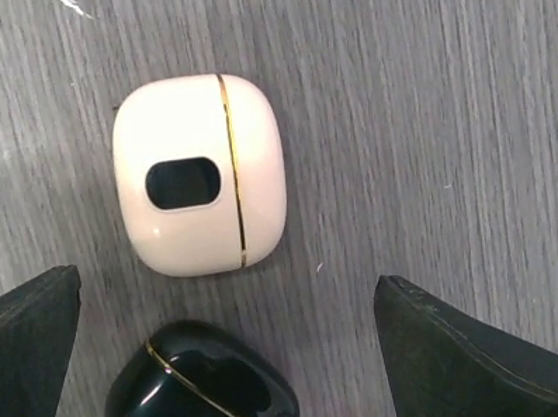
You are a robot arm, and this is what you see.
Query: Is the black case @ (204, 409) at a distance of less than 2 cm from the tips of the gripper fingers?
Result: nope
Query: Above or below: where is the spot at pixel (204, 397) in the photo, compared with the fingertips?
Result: below
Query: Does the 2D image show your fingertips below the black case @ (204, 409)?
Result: nope
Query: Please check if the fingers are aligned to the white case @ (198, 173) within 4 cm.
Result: yep
